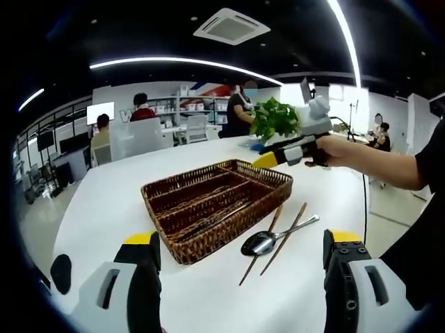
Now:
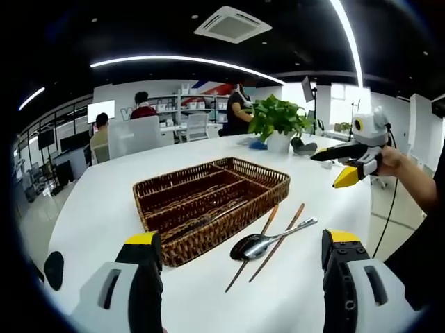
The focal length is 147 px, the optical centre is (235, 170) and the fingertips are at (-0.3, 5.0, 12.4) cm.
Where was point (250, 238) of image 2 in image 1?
[258, 235]
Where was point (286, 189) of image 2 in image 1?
[289, 189]
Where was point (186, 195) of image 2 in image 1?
[194, 196]
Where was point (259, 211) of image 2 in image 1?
[265, 210]
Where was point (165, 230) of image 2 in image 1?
[176, 230]
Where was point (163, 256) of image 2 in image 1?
[178, 254]
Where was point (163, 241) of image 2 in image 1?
[175, 241]
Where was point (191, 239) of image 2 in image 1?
[206, 237]
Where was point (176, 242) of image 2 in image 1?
[192, 240]
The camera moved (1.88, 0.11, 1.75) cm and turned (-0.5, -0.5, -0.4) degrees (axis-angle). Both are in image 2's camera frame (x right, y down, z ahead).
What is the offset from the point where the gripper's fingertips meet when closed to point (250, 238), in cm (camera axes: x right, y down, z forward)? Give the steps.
Same point in image 1: (258, 235)
Lens distortion: small
Without the rotation = (258, 235) rotated by (0.5, 0.5, 0.4) degrees = (259, 234)
Disparity in x = 259 - 250 = 9 px, too small to triangulate
Estimated depth ≈ 22.9 cm
Right of the camera ≈ 2.5 cm
Down from the camera ≈ 11.5 cm
Offset = (right, down, depth) - fingertips = (2.5, 11.5, 22.9) - (-0.3, 5.0, 12.4) = (2.8, 6.5, 10.5) cm
Would closing now pinch that exact spot? no
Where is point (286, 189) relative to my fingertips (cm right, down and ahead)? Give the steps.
Same point in image 1: (289, 189)
Lens distortion: small
Without the rotation = (289, 189) rotated by (0.5, 0.5, 0.4) degrees = (290, 188)
Disparity in x = 290 - 286 = 4 px, too small to triangulate
Estimated depth ≈ 35.5 cm
Right of the camera ≈ 12.8 cm
Down from the camera ≈ 4.9 cm
Offset = (right, down, depth) - fingertips = (12.8, 4.9, 35.5) - (-0.3, 5.0, 12.4) = (13.1, -0.1, 23.1) cm
Would closing now pinch that exact spot? no
